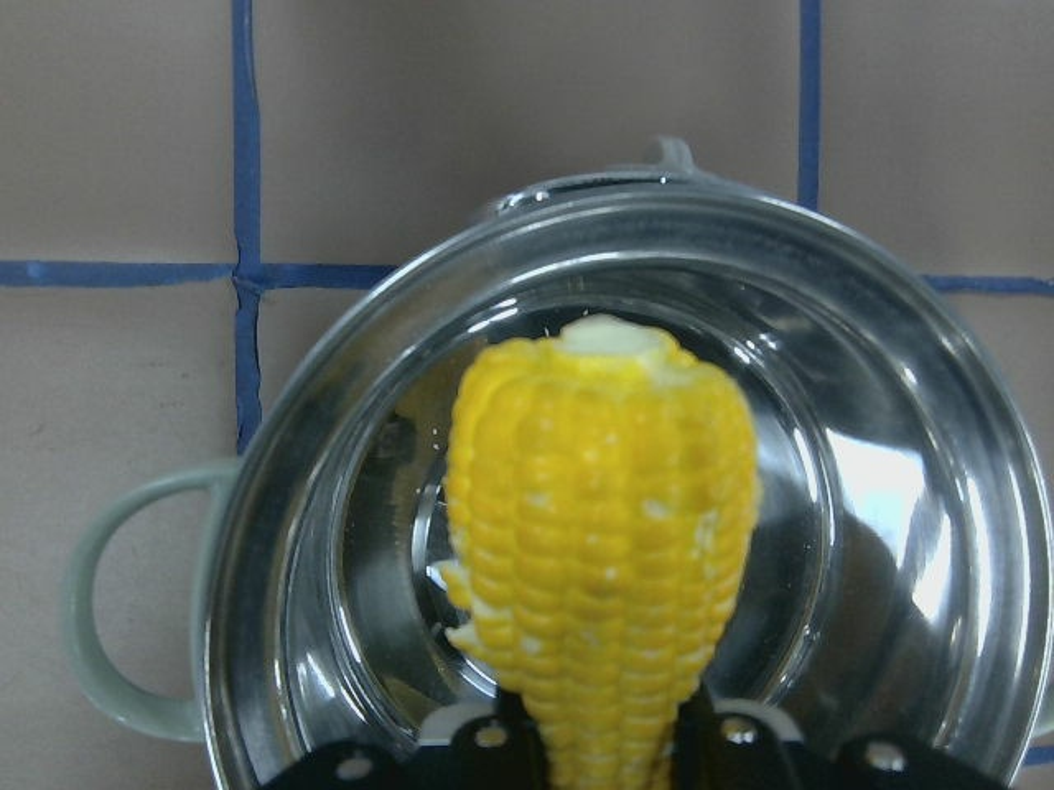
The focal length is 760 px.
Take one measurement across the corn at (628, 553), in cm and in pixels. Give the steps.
Real span ~ 4.5 cm
Edge pixels: (456, 548), (745, 558)
Apparent span = sqrt((745 - 456)**2 + (558 - 548)**2) = 289 px
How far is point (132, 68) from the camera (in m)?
0.292
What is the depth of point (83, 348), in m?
0.296
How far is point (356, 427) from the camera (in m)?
0.200
